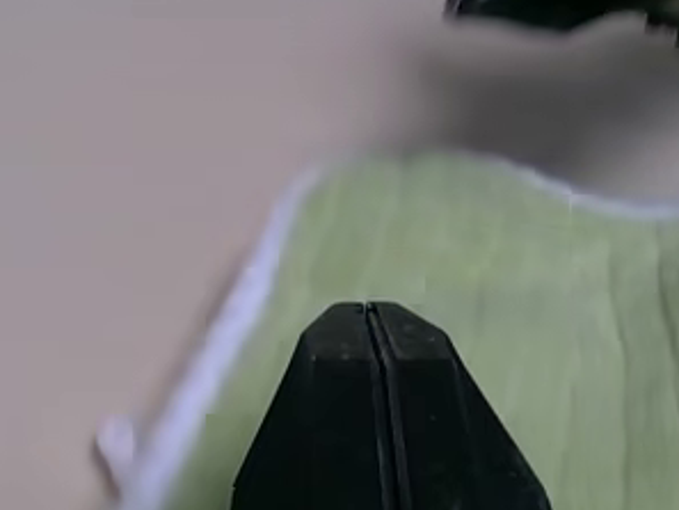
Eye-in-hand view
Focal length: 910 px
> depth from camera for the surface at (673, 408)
I'd say 0.256 m.
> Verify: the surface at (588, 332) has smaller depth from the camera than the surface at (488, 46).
yes
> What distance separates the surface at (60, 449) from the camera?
The camera is 0.231 m from the surface at (60, 449).
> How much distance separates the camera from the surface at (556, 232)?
Depth: 0.298 m.
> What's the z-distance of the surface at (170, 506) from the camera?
Close to 0.214 m.
